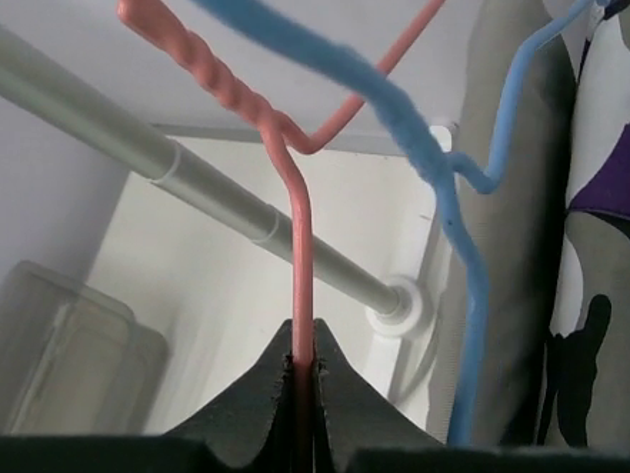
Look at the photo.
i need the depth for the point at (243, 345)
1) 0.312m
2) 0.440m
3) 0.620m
3) 0.620m
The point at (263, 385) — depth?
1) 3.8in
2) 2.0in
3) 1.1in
1) 3.8in
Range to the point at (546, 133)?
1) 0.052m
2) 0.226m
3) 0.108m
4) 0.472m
2) 0.226m
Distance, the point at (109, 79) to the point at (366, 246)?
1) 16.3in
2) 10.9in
1) 16.3in
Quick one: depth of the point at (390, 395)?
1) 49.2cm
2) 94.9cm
1) 49.2cm
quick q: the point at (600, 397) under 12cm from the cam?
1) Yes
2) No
2) No
